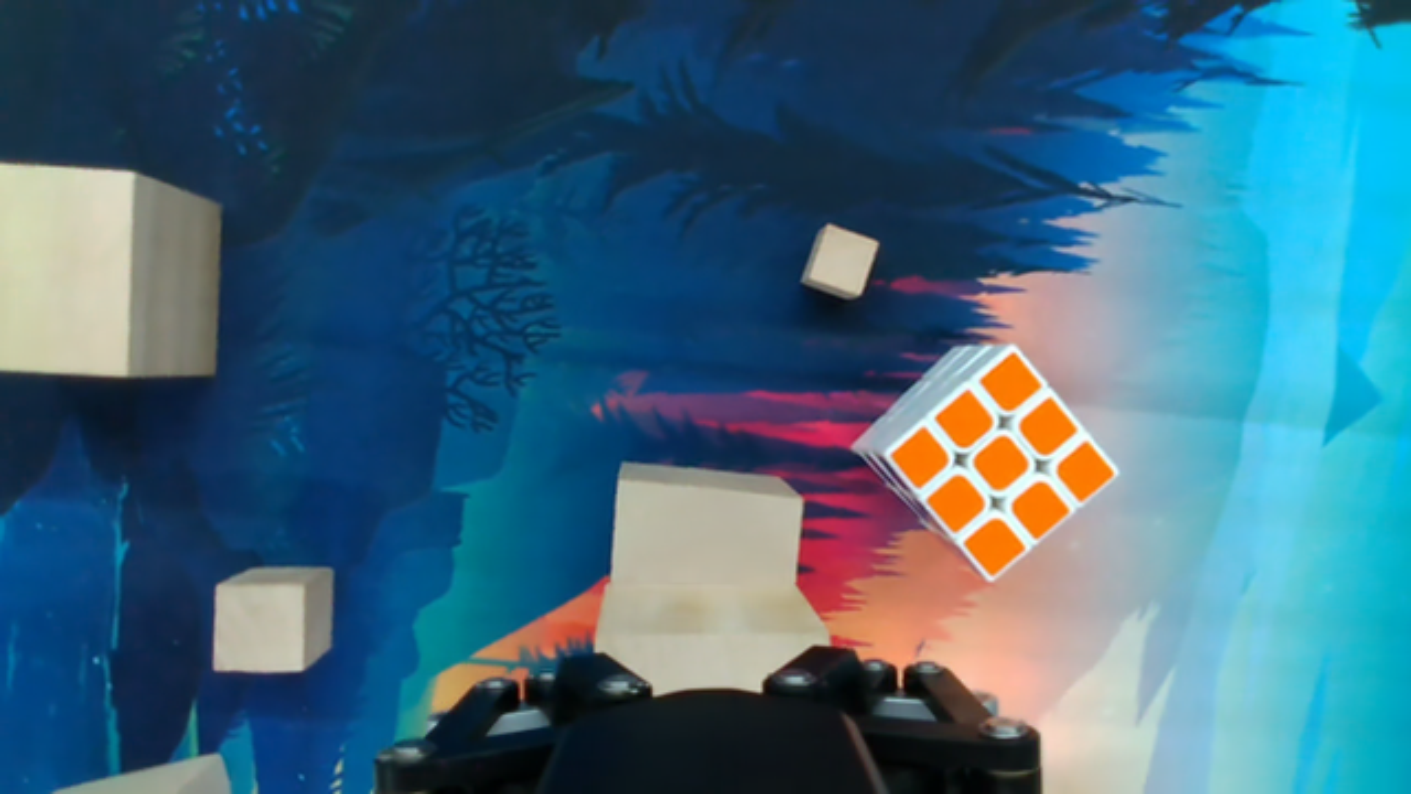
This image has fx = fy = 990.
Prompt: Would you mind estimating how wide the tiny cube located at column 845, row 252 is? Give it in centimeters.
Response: 2.1 cm

